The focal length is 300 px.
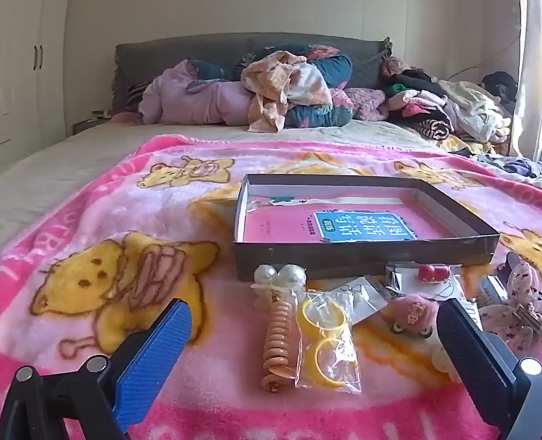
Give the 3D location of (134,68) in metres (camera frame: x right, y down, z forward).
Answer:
(-1.100, -1.157, 1.940)

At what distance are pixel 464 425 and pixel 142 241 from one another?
35.3 centimetres

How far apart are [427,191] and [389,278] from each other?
0.262 m

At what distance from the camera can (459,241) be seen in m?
0.268

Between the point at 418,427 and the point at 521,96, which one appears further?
the point at 521,96

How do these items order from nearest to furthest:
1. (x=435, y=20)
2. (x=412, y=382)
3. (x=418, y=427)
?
(x=418, y=427) < (x=412, y=382) < (x=435, y=20)

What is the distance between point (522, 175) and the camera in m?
1.082

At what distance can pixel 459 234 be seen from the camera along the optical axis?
0.351m

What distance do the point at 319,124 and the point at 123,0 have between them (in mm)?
2218

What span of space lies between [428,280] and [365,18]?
246.0 centimetres

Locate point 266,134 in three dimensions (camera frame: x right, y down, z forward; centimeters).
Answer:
(-2.1, -33.2, 113.4)

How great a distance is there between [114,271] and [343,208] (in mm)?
323

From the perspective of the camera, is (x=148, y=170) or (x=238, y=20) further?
(x=238, y=20)

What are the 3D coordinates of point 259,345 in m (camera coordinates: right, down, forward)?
(-0.011, 0.094, 0.210)

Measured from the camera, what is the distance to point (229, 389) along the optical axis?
178 mm

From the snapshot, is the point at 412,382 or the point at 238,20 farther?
the point at 238,20

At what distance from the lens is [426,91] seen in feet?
5.025

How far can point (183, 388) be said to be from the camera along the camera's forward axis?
17.6 cm

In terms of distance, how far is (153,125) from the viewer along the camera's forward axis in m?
1.466

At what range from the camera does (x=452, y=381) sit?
0.167 m

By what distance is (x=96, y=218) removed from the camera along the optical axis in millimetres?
393

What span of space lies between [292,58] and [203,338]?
139.0 centimetres

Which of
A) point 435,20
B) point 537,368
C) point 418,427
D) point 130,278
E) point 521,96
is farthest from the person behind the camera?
point 435,20
